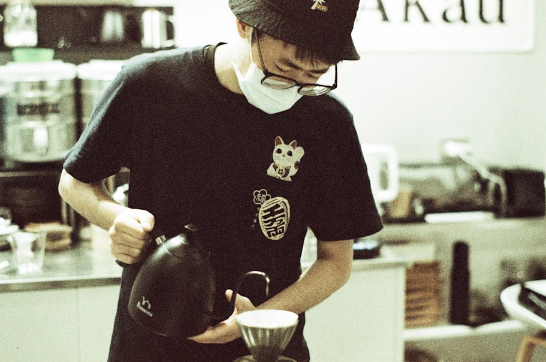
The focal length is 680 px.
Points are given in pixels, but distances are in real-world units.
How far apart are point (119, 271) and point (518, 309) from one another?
148cm

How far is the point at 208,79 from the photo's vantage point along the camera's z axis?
1478 mm

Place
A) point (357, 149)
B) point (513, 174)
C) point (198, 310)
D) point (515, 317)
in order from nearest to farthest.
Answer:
point (198, 310) → point (357, 149) → point (515, 317) → point (513, 174)

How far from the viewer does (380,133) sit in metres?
3.37

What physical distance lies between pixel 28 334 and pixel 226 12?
64.4 inches

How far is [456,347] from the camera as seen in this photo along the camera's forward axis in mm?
3573

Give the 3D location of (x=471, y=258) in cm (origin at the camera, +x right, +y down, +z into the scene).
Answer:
(102, 40, 353)

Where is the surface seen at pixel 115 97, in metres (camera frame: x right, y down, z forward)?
(-0.34, -0.18, 1.49)

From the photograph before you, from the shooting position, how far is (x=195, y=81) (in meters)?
1.48

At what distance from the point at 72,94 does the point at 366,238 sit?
1.34 metres

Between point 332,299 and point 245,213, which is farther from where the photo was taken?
point 332,299

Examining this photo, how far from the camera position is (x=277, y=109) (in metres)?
1.45

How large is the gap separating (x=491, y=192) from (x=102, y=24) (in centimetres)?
197

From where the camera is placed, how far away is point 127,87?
4.87 ft

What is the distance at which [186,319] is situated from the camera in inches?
49.9

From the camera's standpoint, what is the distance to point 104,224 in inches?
60.3

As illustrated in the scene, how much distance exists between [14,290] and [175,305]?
1.31 meters

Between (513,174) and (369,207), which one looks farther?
(513,174)

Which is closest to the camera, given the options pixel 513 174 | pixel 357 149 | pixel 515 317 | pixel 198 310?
pixel 198 310

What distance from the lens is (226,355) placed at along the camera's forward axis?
4.93 ft

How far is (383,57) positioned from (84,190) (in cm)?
212

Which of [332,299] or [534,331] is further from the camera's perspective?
[534,331]

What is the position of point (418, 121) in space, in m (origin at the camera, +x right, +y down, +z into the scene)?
(0.72, -0.29, 3.42)
